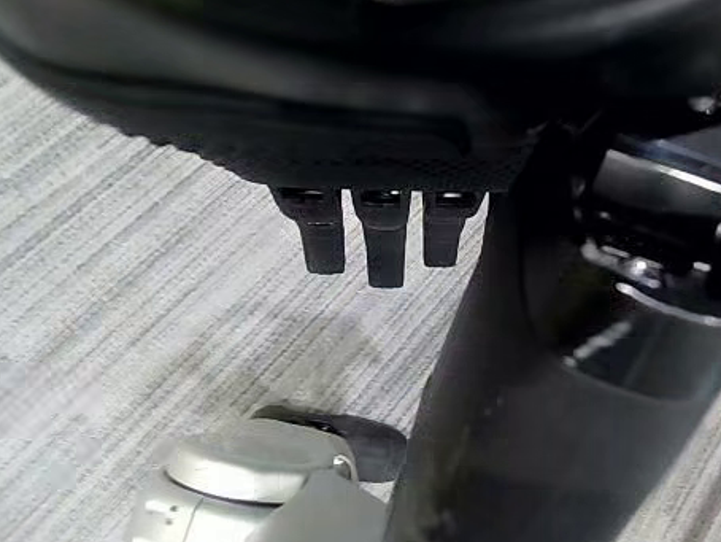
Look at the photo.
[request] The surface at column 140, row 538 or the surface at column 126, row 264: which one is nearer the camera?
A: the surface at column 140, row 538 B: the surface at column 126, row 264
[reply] A: the surface at column 140, row 538
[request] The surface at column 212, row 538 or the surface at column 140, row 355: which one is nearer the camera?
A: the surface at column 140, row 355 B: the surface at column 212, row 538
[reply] B: the surface at column 212, row 538
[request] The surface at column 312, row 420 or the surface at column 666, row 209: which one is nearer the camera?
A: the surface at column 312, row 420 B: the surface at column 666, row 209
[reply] B: the surface at column 666, row 209
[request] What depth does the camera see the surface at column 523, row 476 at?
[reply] 7 centimetres
